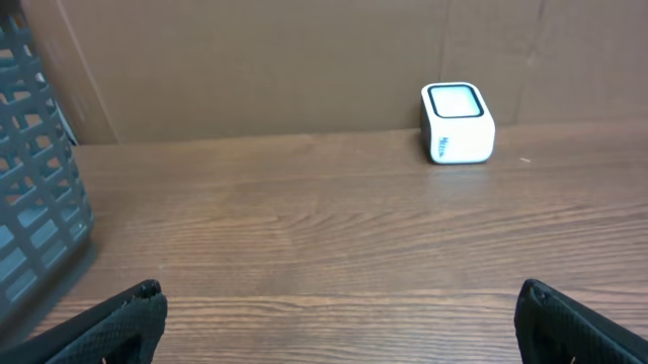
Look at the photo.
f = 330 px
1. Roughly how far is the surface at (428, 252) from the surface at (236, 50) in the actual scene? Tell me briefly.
47.2 centimeters
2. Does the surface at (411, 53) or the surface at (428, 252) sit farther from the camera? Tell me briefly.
The surface at (411, 53) is more distant.
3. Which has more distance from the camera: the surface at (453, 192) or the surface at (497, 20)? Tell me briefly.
That would be the surface at (497, 20).
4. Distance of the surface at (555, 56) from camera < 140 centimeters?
Yep.
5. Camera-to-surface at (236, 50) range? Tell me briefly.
Approximately 58.1 centimeters.
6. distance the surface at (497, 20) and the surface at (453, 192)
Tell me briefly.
I'd say 30.8 centimeters.
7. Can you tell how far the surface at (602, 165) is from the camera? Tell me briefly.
Roughly 46.2 centimeters.
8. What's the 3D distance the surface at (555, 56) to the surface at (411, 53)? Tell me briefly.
Estimated: 23.8 centimeters.
